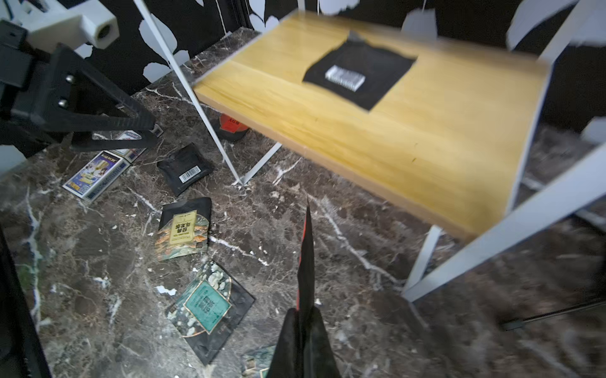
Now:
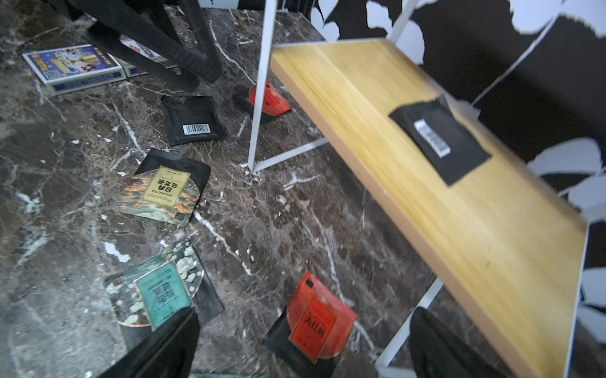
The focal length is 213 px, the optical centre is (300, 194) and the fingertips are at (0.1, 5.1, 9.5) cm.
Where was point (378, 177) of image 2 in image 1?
[296, 138]
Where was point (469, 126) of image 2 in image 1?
[391, 43]
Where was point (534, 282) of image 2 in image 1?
[469, 153]
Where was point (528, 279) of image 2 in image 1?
[462, 153]
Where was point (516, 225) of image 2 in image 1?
[449, 109]
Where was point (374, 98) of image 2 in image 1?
[289, 73]
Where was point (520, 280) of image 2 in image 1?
[453, 158]
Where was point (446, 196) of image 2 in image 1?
[367, 121]
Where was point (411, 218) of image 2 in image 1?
[331, 156]
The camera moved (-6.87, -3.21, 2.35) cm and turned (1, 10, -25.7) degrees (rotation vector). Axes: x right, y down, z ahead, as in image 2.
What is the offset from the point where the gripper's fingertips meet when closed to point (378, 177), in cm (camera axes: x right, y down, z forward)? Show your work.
Same point in image 1: (296, 138)
Lens distortion: small
Corrected for the turn = (296, 138) rotated by (-1, -10, 25.7) degrees = (284, 137)
Shift in x = 284 - 378 = -94 px
Pixels from centre = 284 - 300 = -16 px
Depth = (focal length × move right - pixels from centre × move ahead) / shift = (213 × (-6.87) - (-16) × 2.35) / (-94) = (-1463.31 - (-37.6)) / (-94) = -1425.71 / (-94) = 15.2 cm
Right of the camera = (x - centre x) × depth / focal length = (378 - 300) × 15.2 / 213 = 5.6 cm
Down from the camera = (y - centre y) × depth / focal length = (177 - 194) × 15.2 / 213 = -1.2 cm
Offset = (right, down, depth) - fingertips = (5.6, -1.2, 15.2) - (0.1, 5.1, 9.5) = (5.5, -6.3, 5.7) cm
Between the fingers? no
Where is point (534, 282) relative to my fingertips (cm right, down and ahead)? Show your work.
Same point in image 1: (469, 153)
Lens distortion: small
Corrected for the turn = (469, 153) rotated by (-1, -10, 25.7) degrees = (416, 222)
Shift in x = 416 - 534 = -118 px
Pixels from centre = 416 - 300 = 116 px
Depth = (focal length × move right - pixels from centre × move ahead) / shift = (213 × (-6.87) - 116 × 2.35) / (-118) = (-1463.31 - 272.6) / (-118) = -1735.91 / (-118) = 14.7 cm
Right of the camera ≈ 16.3 cm
Down from the camera ≈ 5.7 cm
Offset = (right, down, depth) - fingertips = (16.3, 5.7, 14.7) - (0.1, 5.1, 9.5) = (16.2, 0.6, 5.2) cm
Between the fingers? no
